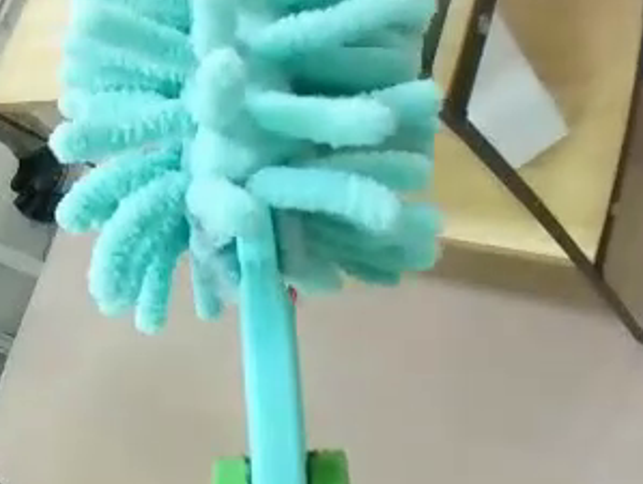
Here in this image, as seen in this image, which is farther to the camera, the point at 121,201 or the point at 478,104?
the point at 478,104

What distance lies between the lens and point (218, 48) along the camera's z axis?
131 millimetres

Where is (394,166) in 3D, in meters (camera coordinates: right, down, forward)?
(0.013, -0.013, 0.140)

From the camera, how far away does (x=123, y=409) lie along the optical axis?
0.82m

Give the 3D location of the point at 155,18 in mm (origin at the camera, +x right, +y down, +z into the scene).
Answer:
(-30, -42, 139)

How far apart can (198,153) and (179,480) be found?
2.170ft

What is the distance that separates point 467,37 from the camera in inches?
11.24

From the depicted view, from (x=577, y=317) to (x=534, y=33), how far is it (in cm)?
21.3

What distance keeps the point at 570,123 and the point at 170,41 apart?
357mm

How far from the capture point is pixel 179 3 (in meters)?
0.14

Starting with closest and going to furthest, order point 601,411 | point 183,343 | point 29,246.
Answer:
point 601,411 < point 183,343 < point 29,246

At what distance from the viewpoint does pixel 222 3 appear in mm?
129

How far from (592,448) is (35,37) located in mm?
494

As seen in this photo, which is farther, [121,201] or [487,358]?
[487,358]

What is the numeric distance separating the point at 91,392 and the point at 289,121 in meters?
0.80

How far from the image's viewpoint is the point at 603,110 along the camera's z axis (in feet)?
1.43

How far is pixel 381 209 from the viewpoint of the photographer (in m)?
0.13

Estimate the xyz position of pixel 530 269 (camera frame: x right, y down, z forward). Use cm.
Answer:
(16.6, 2.0, 60.8)

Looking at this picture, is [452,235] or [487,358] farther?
[487,358]

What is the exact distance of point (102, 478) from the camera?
31.44 inches

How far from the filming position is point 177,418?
0.77m

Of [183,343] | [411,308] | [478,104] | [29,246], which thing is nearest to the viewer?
[478,104]

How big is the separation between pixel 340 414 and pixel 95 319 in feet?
1.25
